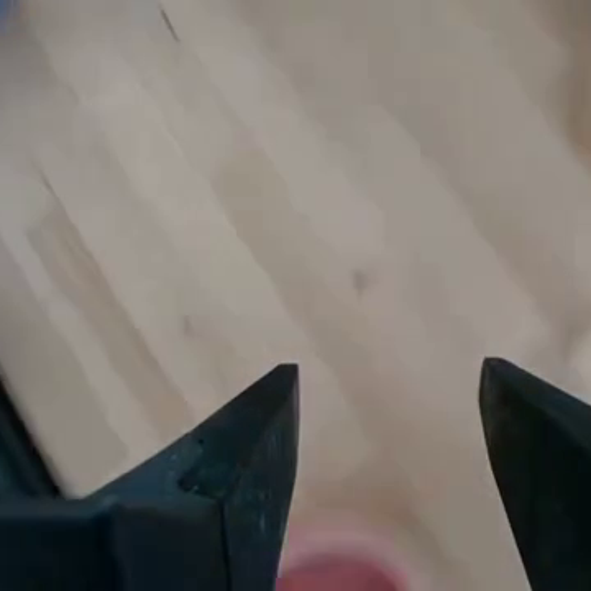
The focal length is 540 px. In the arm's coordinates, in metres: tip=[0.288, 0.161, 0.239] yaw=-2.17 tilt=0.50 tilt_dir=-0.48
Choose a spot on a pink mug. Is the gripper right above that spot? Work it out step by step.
Pink mug: pixel (339, 563)
Where the gripper would land: (381, 373)
Error right in the image ≈ -0.028 m
Error up in the image ≈ -0.119 m
Image right, in the arm's axes = (cos(yaw), sin(yaw)) = (cos(-2.17), sin(-2.17)) = (-0.564, -0.826)
Image up, in the arm's axes = (-sin(yaw), cos(yaw)) = (0.826, -0.564)
Move = error right × image right + error up × image up = -0.028 × (-0.564, -0.826) + (-0.119) × (0.826, -0.564) = (-0.083, 0.090) m
Goal = tip + move = (0.288, 0.161) + (-0.083, 0.090) = (0.205, 0.251) m
Distance to move = √((-0.083)² + 0.090²) = 0.122 m
Lined up (within 0.02 m)? 0.122 ≥ 0.02, so no
